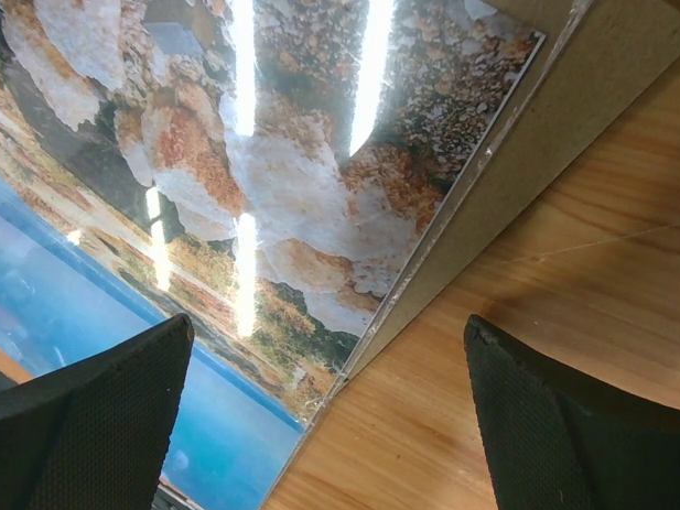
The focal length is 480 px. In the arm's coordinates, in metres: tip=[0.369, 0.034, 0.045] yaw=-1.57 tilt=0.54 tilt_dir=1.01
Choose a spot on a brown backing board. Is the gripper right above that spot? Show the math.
Brown backing board: at (634, 35)
Spot straight below the gripper: (357, 287)
Error right in the image ≈ 0.061 m
Error up in the image ≈ 0.085 m
Image right, in the arm's axes = (cos(yaw), sin(yaw)) = (cos(-1.57), sin(-1.57)) = (0.001, -1.000)
Image up, in the arm's axes = (-sin(yaw), cos(yaw)) = (1.000, 0.001)
Move = error right · image right + error up · image up = 0.061 · (0.001, -1.000) + 0.085 · (1.000, 0.001) = (0.085, -0.061) m
New position = tip + move = (0.369, 0.034) + (0.085, -0.061) = (0.454, -0.027) m
Distance to move = √(0.085² + (-0.061)²) = 0.105 m
Lined up (within 0.02 m)? 0.105 ≥ 0.02, so no
